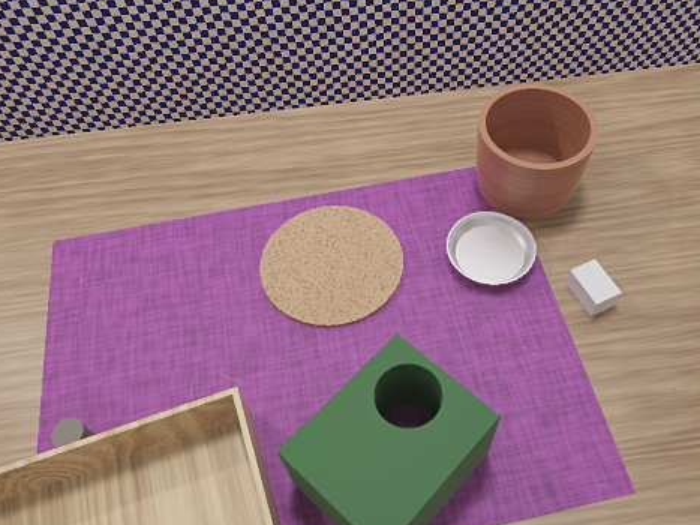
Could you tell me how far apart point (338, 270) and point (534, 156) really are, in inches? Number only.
7.2
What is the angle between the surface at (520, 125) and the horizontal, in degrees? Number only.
85
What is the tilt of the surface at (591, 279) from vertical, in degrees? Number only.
89
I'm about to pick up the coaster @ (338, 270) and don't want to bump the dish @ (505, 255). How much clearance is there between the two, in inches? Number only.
1.2
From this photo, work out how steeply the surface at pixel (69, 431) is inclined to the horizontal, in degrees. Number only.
0
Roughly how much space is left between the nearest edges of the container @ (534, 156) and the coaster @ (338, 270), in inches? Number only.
2.9
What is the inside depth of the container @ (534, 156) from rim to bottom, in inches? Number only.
2.2
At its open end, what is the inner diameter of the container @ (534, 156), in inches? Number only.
2.9
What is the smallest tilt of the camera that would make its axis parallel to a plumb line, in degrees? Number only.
34
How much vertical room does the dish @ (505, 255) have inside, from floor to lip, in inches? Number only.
0.3
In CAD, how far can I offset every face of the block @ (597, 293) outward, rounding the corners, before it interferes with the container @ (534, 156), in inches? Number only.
2.0
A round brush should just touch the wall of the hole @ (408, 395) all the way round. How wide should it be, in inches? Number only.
1.4
